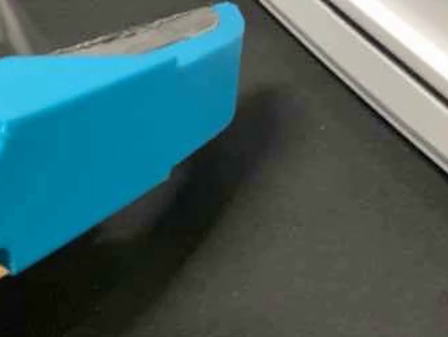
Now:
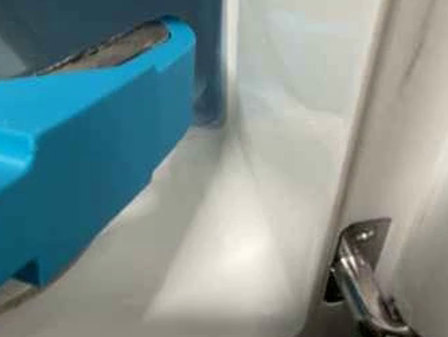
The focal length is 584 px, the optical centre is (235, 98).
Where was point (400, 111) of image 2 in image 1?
out of view
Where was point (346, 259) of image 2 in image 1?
out of view
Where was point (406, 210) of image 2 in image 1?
out of view
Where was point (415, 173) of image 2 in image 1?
out of view
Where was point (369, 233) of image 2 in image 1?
out of view
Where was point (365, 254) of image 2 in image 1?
out of view
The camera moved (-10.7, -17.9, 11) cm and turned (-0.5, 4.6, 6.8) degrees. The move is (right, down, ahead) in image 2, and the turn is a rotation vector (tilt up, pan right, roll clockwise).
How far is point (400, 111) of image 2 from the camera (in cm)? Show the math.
Match in image 1: out of view, so can't triangulate
Depth ≈ 10.0 cm
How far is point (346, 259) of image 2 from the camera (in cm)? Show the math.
Match in image 1: out of view, so can't triangulate
Depth ≈ 12.7 cm
